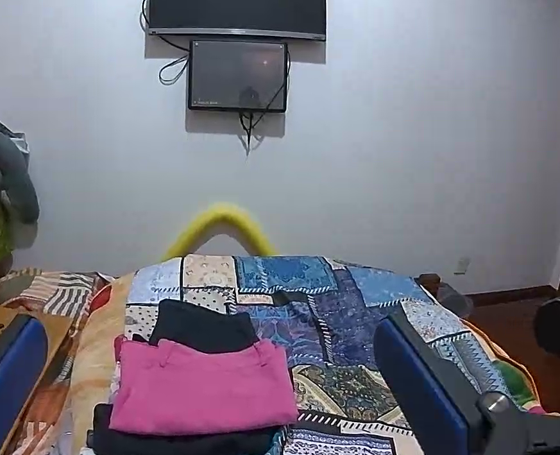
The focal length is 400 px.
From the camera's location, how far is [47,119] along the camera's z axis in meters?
1.47

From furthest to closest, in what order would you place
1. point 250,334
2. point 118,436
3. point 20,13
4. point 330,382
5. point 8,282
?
point 20,13 → point 8,282 → point 250,334 → point 330,382 → point 118,436

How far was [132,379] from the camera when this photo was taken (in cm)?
51.7

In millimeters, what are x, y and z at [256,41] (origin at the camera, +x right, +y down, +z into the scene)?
(-75, -747, 1469)

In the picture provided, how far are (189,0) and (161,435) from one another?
151.4 centimetres

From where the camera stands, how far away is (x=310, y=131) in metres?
1.67

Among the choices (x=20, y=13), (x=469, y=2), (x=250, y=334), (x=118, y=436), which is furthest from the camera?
(x=469, y=2)

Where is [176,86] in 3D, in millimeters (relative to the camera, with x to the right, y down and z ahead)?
(-422, -588, 1533)

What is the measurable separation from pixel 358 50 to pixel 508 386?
4.799 feet

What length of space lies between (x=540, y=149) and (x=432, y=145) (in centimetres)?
80.5

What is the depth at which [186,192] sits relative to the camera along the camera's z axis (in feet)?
5.45

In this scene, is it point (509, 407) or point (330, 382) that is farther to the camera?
point (330, 382)

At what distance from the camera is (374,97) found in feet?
5.50

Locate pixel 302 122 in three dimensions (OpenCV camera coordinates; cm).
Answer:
(10.4, -44.8, 165.5)

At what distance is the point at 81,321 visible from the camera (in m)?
0.86

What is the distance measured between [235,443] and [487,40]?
2.08 meters

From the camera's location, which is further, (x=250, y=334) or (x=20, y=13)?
(x=20, y=13)

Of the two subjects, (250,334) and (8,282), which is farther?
(8,282)

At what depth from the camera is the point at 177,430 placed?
1.486 ft

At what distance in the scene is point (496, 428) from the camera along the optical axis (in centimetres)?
6.9

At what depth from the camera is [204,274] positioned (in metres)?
0.95

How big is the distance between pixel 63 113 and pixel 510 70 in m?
2.25

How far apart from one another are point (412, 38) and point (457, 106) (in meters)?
0.40
